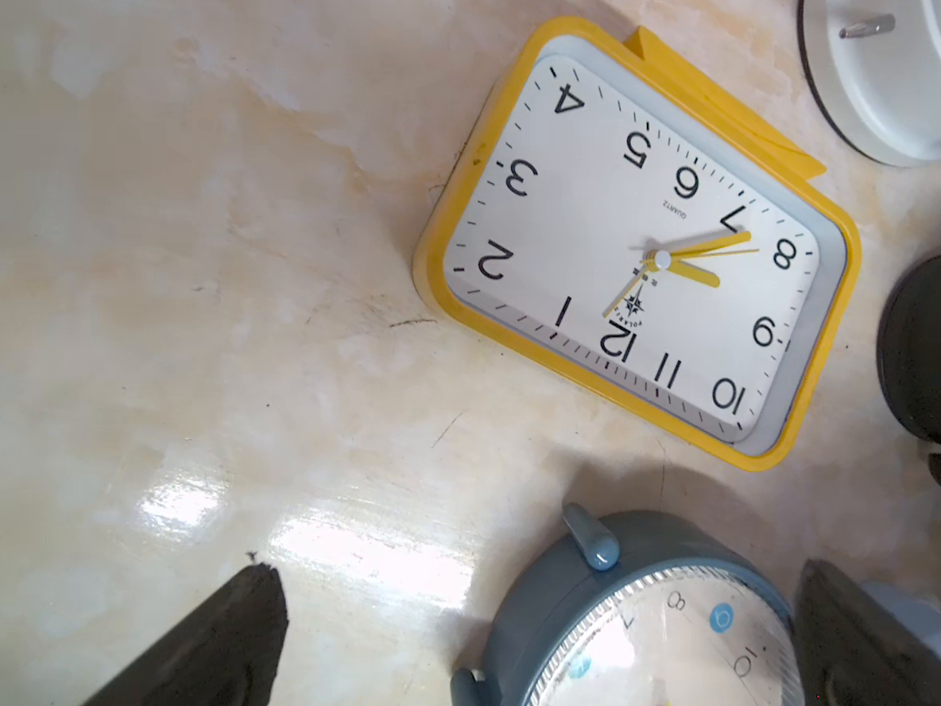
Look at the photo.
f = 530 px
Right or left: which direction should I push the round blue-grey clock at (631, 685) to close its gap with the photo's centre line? left
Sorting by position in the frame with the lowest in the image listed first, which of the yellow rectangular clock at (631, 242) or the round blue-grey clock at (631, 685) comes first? the round blue-grey clock
